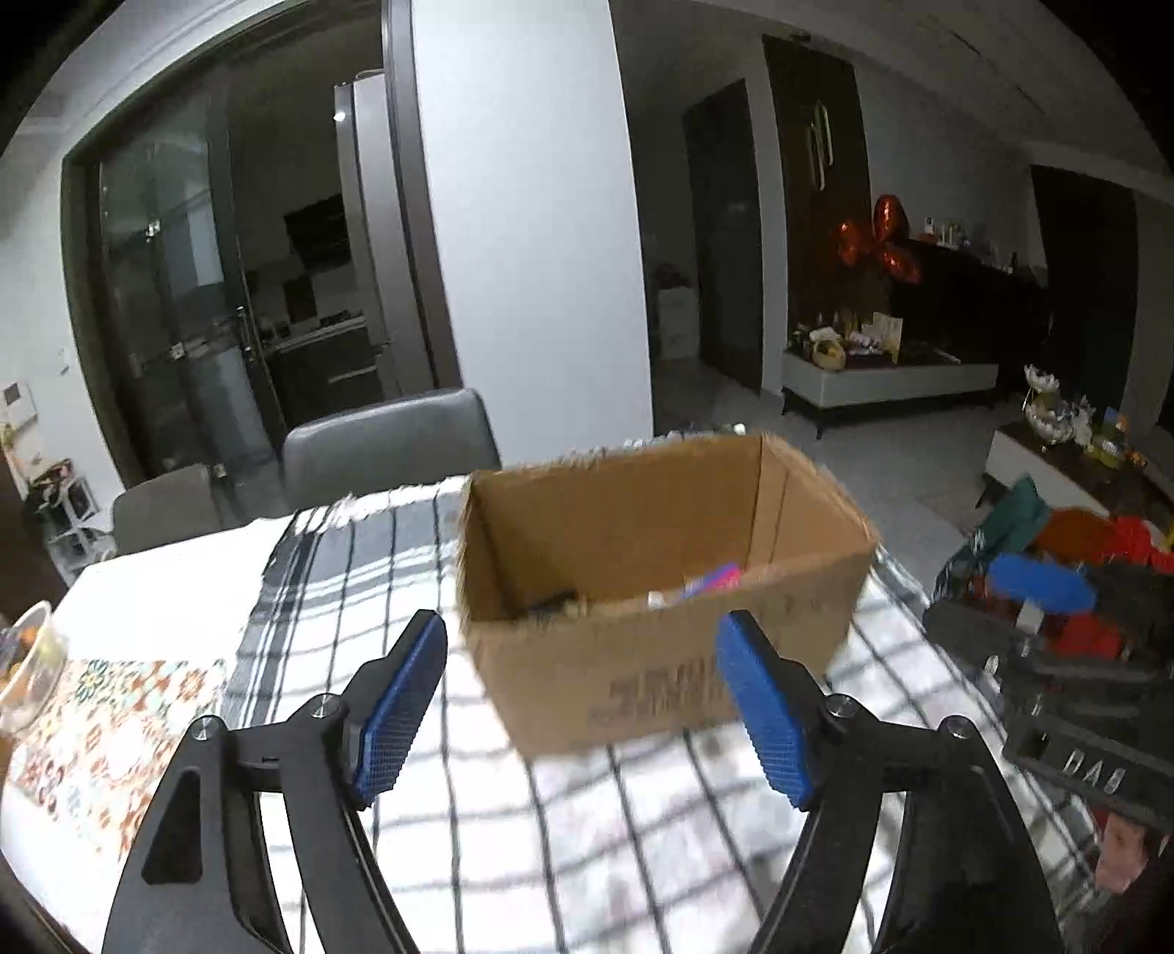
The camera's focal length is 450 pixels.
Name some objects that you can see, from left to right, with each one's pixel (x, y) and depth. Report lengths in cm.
1. gray chair: [431, 437]; 66.7 cm
2. brown cardboard box: [593, 594]; 38.8 cm
3. checkered tablecloth: [678, 843]; 21.5 cm
4. red foil balloon: [854, 244]; 184.0 cm
5. red foil balloon: [890, 221]; 177.6 cm
6. red foil balloon: [900, 263]; 173.0 cm

